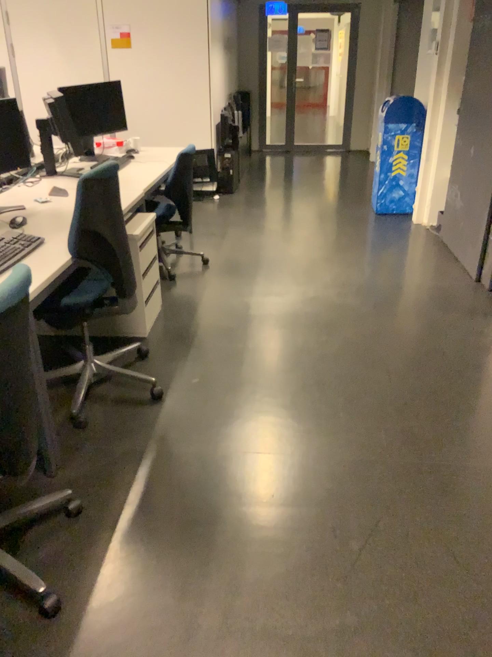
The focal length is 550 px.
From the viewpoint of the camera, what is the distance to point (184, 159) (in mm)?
3926

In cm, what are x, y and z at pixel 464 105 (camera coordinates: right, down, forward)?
(165, -163, 414)

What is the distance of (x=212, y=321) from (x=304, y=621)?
200 centimetres

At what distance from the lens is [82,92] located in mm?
3930

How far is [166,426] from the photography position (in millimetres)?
2398

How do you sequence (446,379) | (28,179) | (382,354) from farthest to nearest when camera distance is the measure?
(28,179), (382,354), (446,379)

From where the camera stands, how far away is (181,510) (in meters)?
1.94

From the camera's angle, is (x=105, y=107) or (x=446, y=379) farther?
(x=105, y=107)

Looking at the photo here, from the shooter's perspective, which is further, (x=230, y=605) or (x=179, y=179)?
(x=179, y=179)

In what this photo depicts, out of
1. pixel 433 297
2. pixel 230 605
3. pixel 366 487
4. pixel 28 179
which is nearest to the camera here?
pixel 230 605

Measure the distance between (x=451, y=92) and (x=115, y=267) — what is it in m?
3.26

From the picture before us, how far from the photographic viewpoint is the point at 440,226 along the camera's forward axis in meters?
4.66

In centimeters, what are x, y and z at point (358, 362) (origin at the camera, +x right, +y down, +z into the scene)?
(60, 21, 288)

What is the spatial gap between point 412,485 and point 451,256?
272cm

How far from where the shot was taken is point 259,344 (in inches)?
121

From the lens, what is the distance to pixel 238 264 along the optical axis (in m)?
4.23

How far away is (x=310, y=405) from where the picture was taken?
99.4 inches

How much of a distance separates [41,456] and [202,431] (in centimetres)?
71

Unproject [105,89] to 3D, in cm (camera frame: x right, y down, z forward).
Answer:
(-106, -175, 415)

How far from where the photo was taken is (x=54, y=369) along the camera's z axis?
2701 mm

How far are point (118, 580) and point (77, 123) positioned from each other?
3.18m

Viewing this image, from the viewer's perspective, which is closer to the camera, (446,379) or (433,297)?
(446,379)

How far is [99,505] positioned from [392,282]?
8.70ft
